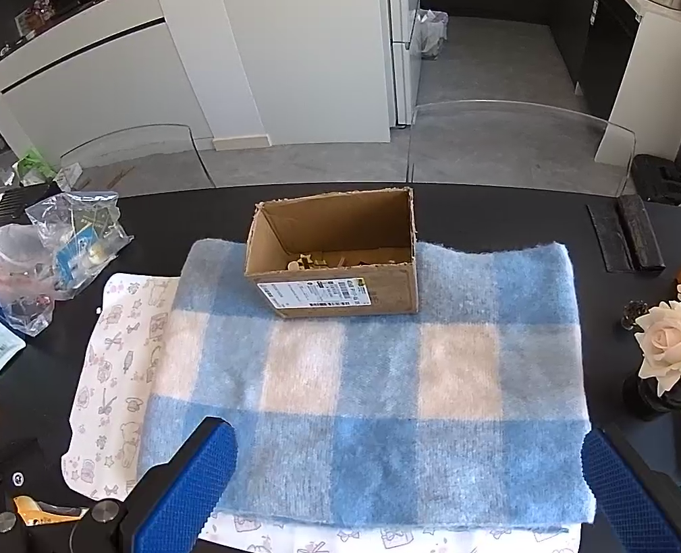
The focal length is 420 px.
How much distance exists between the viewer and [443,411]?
0.468 meters

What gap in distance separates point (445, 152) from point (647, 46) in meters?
1.172

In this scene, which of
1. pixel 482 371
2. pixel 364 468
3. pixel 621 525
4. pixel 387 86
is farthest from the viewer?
pixel 387 86

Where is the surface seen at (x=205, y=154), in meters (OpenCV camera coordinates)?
(-0.729, -0.644, 2.071)

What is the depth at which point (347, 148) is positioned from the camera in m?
1.885

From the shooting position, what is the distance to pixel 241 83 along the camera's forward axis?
5.580 feet

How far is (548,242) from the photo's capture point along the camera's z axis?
59.9cm

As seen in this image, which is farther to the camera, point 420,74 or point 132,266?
point 420,74

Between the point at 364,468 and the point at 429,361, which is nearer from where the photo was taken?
the point at 364,468

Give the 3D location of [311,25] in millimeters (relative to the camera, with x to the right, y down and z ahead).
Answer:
(-148, -972, 1405)

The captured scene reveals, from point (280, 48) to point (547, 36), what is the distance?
2.010 metres

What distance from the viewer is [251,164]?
1.943 m

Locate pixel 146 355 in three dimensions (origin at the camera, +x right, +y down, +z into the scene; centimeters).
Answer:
(-31.9, 12.1, 61.7)

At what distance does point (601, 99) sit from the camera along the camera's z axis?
149.7cm

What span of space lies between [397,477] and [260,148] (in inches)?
72.77

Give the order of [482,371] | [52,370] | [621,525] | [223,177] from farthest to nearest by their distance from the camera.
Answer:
[223,177] → [52,370] → [482,371] → [621,525]

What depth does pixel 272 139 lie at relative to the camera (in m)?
1.974

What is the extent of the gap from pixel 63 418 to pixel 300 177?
144.9 centimetres

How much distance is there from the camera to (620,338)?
19.43 inches

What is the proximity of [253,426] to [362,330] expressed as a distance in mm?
192

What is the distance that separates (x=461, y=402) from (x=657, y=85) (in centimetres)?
158.4

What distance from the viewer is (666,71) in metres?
1.092

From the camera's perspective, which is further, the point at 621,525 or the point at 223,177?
the point at 223,177
